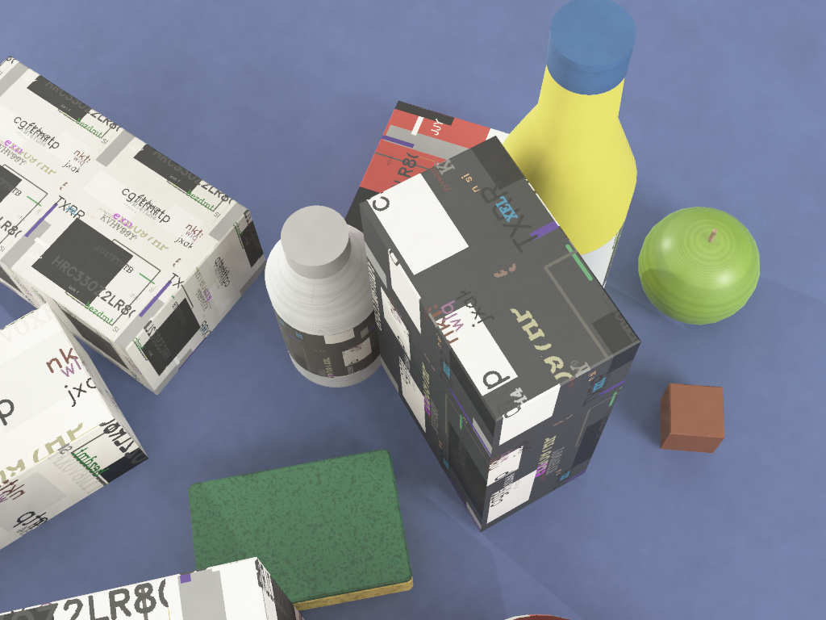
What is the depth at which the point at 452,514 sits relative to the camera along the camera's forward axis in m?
0.551

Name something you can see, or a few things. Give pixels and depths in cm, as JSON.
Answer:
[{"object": "bottle", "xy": [324, 298], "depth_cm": 49.7}, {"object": "box", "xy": [114, 232], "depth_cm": 54.9}]

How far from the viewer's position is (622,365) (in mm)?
413

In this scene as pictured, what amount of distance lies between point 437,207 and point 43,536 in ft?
0.916

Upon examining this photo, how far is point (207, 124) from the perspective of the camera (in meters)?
0.650

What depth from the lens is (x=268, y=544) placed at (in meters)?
0.519

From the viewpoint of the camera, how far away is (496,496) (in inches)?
19.48

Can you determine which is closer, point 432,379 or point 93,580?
point 432,379

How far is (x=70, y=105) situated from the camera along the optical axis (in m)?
0.580

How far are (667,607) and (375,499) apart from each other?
0.150 metres

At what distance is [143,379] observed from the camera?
0.565m

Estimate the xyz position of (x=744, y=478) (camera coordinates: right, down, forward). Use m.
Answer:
(0.167, 0.085, 0.555)

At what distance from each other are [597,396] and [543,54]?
0.297 metres

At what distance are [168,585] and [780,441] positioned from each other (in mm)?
327

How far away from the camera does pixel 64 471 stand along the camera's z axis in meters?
0.521

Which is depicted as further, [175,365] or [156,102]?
[156,102]

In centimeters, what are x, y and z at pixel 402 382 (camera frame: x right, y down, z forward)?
(-0.5, 3.6, 54.5)

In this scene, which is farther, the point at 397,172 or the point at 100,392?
the point at 397,172
